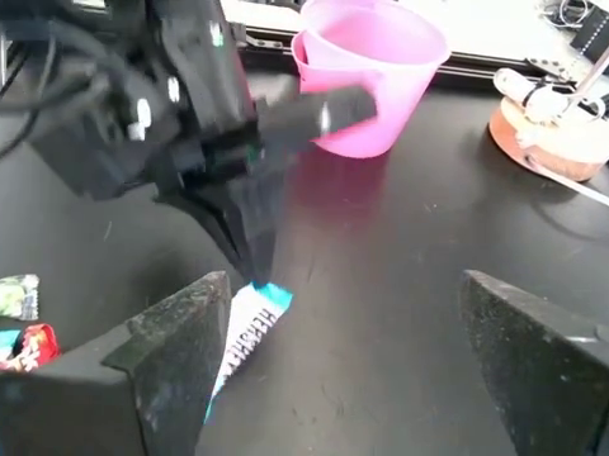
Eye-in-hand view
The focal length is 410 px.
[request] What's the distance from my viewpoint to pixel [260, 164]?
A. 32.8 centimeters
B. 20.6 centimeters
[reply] B. 20.6 centimeters
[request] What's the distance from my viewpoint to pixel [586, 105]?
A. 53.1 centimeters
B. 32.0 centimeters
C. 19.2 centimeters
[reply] A. 53.1 centimeters
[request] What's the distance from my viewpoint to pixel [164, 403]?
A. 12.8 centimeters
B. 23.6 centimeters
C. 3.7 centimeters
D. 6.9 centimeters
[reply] D. 6.9 centimeters
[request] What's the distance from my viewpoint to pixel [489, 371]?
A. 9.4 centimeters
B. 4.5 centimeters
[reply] A. 9.4 centimeters
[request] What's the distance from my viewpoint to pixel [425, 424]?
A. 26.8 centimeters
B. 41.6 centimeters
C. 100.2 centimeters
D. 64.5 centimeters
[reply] A. 26.8 centimeters
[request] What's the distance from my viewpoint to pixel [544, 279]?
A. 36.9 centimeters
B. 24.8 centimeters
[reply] A. 36.9 centimeters
